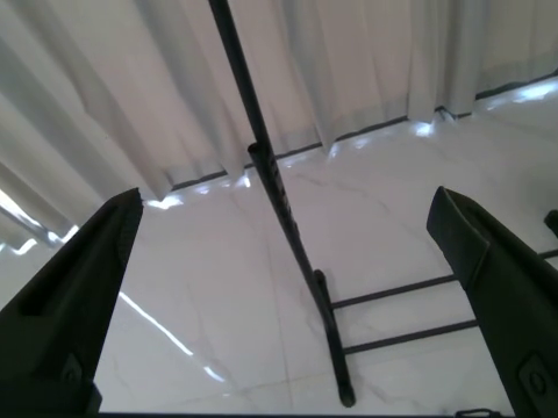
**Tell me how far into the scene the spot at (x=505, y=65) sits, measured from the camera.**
Approx. 1460 millimetres.

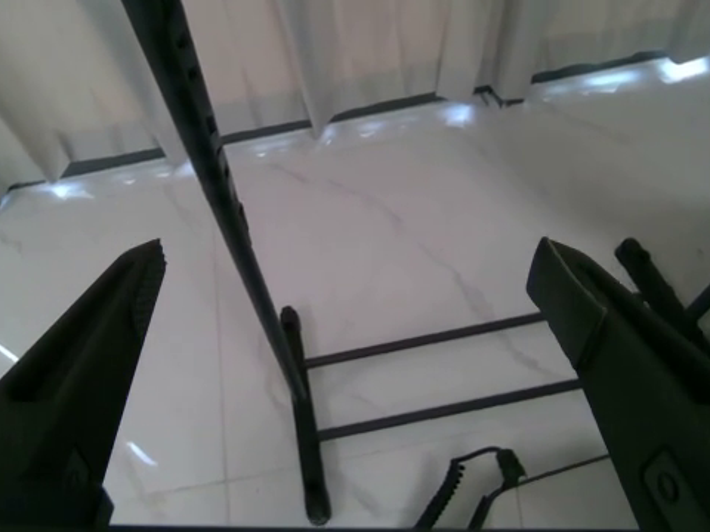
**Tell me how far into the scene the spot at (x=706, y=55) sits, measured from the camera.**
Approx. 1428 millimetres.

